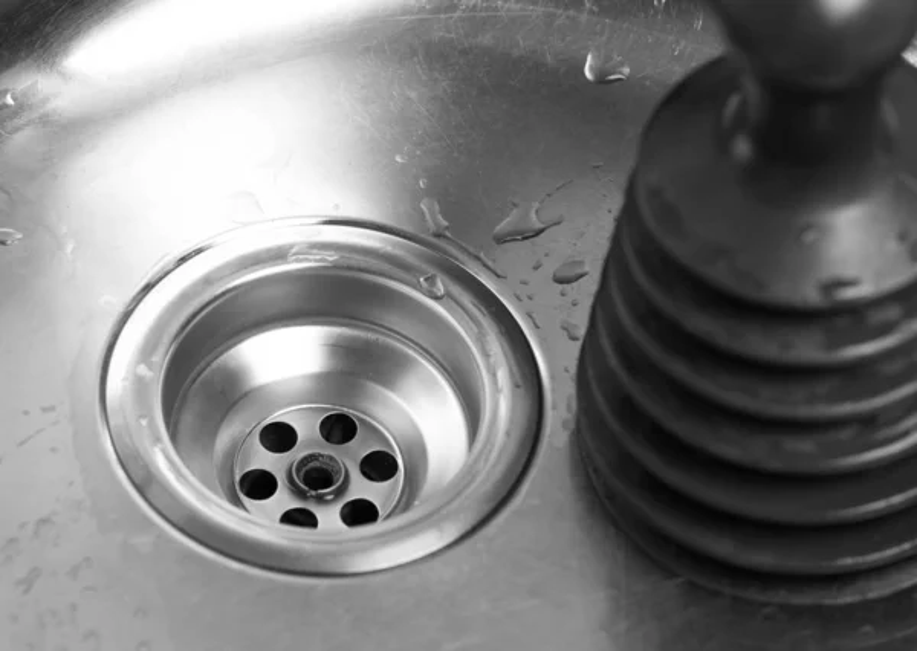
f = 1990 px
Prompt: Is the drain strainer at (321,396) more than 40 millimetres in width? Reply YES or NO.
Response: YES.

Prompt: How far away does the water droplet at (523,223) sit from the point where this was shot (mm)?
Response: 387 millimetres.

